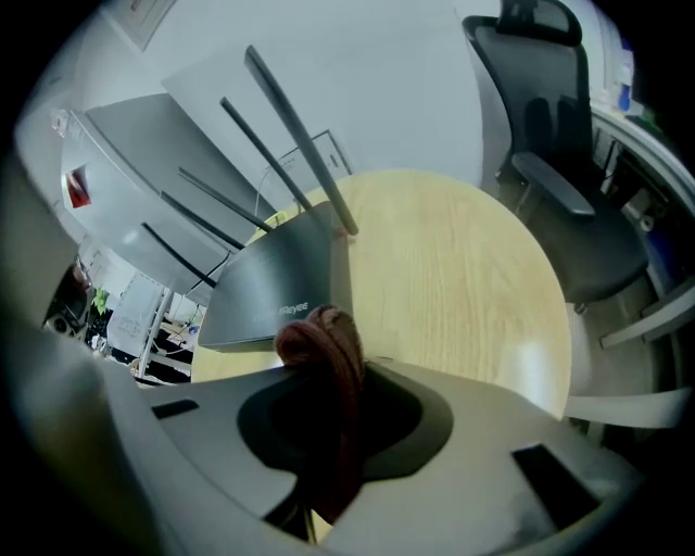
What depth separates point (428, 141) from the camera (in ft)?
1.384

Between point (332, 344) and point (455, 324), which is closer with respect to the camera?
point (332, 344)

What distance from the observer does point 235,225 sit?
0.611 metres

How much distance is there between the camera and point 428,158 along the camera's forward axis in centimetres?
47.0

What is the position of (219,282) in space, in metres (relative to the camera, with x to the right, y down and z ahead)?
(-0.230, 0.014, 0.246)

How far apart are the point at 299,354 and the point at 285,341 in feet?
0.039

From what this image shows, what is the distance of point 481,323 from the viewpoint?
100 mm

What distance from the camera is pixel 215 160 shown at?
56.2 cm

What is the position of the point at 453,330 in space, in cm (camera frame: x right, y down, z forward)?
(7.8, 4.2, 10.7)

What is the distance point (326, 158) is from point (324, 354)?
60.2 centimetres

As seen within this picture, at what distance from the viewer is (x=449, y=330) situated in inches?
4.29

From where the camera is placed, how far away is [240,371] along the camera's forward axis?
0.563 feet

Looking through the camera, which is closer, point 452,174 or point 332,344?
point 332,344

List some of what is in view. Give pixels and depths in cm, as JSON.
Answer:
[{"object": "bunched dark red cloth", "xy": [324, 350], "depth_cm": 8.7}]

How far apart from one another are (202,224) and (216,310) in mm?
157

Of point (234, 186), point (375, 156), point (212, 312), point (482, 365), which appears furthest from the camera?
point (234, 186)

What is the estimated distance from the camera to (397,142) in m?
0.442

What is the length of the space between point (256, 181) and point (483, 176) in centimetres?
92.5
